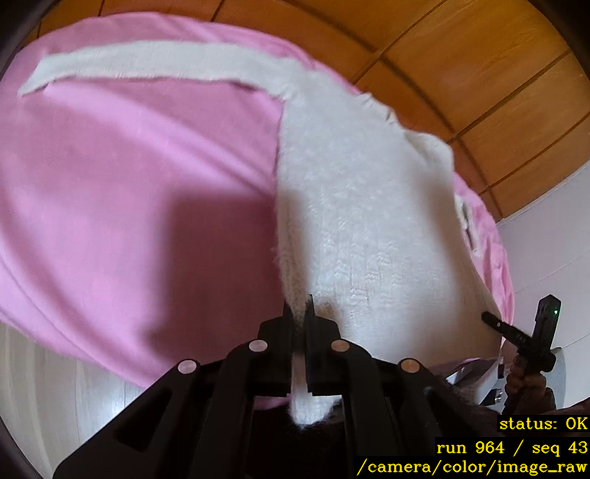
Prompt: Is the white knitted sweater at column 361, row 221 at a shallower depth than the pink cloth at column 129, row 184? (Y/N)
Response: N.

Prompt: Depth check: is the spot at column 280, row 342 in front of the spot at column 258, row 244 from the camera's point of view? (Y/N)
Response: Y.

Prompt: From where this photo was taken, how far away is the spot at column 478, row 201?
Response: ~73.2 centimeters.

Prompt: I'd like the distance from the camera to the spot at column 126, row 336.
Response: ~9.1 centimeters.

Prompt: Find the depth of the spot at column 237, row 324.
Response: ~13.3 centimeters.

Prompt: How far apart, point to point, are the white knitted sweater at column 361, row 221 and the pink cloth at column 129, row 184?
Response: ~19.6 centimeters.

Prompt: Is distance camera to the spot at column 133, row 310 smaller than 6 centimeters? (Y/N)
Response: N.

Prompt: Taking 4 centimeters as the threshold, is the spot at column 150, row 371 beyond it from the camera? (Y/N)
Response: Y.

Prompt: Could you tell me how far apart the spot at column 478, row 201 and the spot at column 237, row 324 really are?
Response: ~105.8 centimeters.

